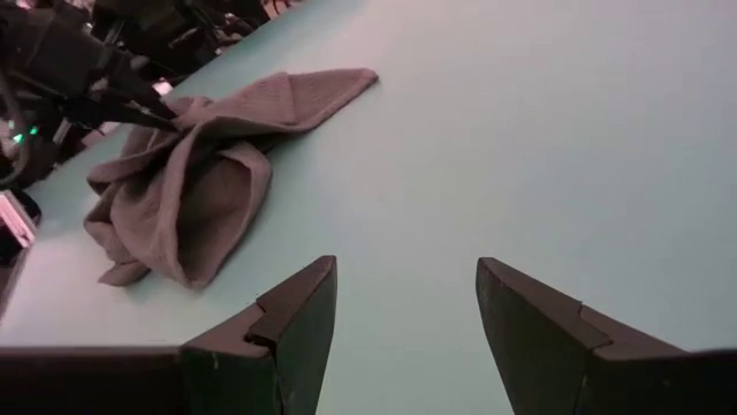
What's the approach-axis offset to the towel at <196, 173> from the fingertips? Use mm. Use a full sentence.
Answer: The approach-axis offset between the TCP and the towel at <196, 173> is 253 mm.
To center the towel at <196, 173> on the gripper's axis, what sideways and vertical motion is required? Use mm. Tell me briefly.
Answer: Shift 179 mm left and 38 mm down.
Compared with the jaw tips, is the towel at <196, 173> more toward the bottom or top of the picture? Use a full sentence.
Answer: The towel at <196, 173> is nearer the top of the picture than the jaw tips.
